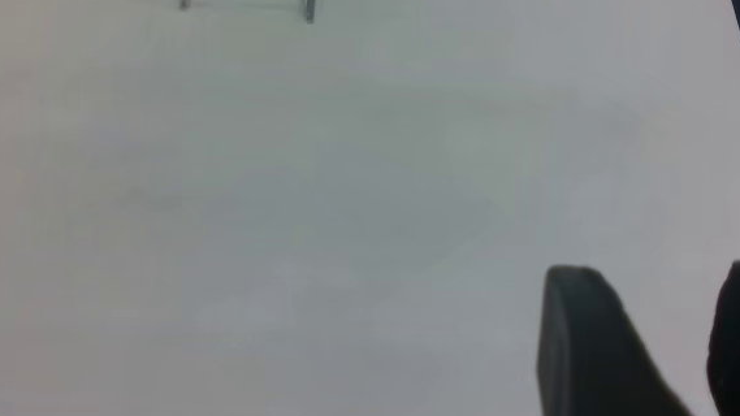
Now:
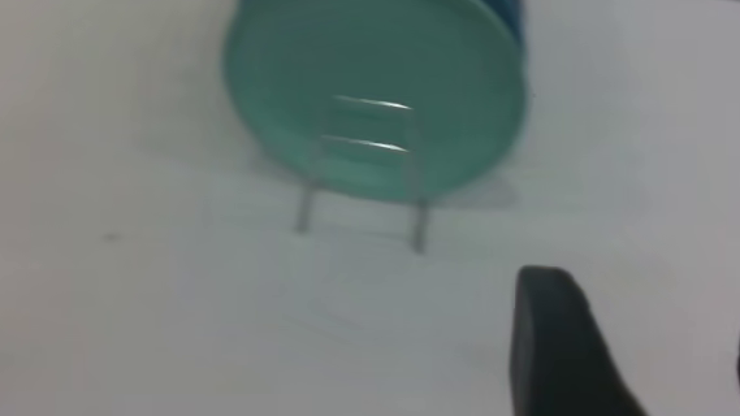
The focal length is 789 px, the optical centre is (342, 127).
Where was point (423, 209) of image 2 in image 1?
out of view
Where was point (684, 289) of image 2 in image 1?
[575, 42]
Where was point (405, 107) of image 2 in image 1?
out of view
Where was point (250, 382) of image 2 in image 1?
[137, 157]
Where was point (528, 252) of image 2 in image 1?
[422, 16]
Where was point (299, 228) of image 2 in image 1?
[180, 5]
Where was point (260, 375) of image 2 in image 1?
[147, 149]
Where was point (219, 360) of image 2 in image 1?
[101, 138]
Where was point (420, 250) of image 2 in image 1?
[311, 20]
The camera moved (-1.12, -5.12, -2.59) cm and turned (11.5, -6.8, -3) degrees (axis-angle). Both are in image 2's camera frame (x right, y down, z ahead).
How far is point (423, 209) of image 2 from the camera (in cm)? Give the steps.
Same point in image 1: out of view, so can't triangulate
Depth by eye: about 58.0 cm
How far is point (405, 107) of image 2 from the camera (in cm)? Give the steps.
Same point in image 1: out of view, so can't triangulate
Depth by eye: about 53.5 cm
